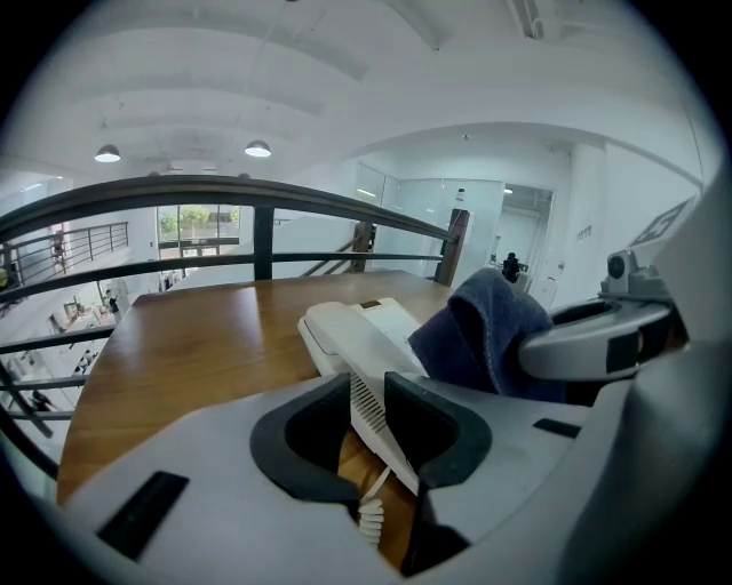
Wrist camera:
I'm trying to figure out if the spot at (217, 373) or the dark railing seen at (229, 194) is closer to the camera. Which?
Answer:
The spot at (217, 373)
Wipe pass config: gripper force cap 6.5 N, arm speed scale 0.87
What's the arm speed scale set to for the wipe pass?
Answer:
The arm speed scale is set to 0.87.
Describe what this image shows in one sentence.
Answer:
A fisheye gripper-camera view of a wooden table by a dark railing, with a white corded phone on it and another gripper holding a dark blue cloth.
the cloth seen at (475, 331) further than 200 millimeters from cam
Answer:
No
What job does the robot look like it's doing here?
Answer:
It seems to be wiping the telephone with a cloth.
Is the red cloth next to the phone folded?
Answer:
The cloth is dark blue, not red.
